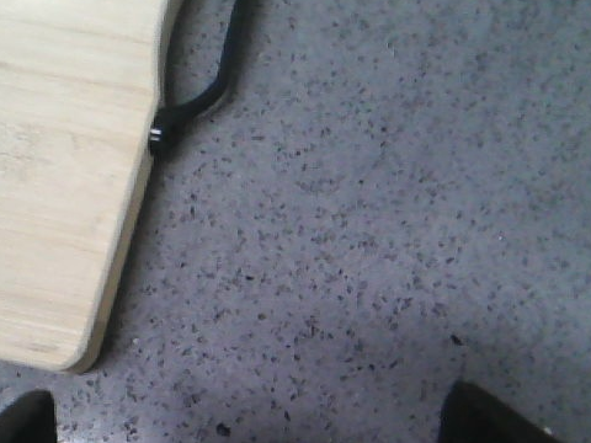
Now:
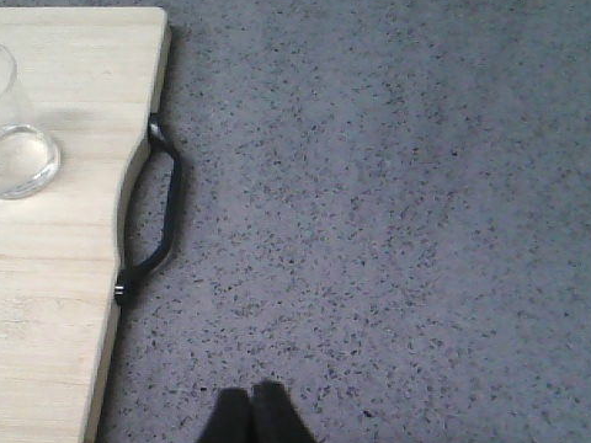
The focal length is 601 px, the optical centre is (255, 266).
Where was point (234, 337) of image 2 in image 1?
[296, 218]
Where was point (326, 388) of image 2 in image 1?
[407, 300]
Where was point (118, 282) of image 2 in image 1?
[155, 124]
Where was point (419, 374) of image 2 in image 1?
[530, 301]
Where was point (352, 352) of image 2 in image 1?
[448, 259]
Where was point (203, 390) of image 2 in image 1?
[249, 280]
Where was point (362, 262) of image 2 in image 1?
[479, 143]
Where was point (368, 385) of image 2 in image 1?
[462, 305]
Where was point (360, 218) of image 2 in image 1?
[485, 83]
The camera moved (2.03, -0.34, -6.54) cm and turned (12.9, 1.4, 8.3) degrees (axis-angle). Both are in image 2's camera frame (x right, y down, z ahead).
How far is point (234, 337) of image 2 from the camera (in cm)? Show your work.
Match in image 1: (296, 218)
Lens distortion: small
Without the rotation = (296, 218) rotated by (-12.9, -1.4, -8.3) degrees = (284, 349)
Disparity in x = 284 - 234 = 50 px
Pixels from centre = 284 - 255 = 29 px
Depth = (focal length * move right - pixels from centre * move ahead) / disparity = (601 * 2.03 - 29 * (-6.54)) / 50 = (1220.03 - (-189.66)) / 50 = 1409.69 / 50 = 28.2 cm
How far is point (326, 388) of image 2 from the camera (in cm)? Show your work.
Match in image 1: (407, 300)
Lens distortion: small
Without the rotation = (407, 300) rotated by (-12.9, -1.4, -8.3) degrees = (410, 416)
Disparity in x = 410 - 326 = 84 px
Pixels from centre = 410 - 255 = 155 px
Depth = (focal length * move right - pixels from centre * move ahead) / disparity = (601 * 2.03 - 155 * (-6.54)) / 84 = (1220.03 - (-1013.7)) / 84 = 2233.73 / 84 = 26.6 cm
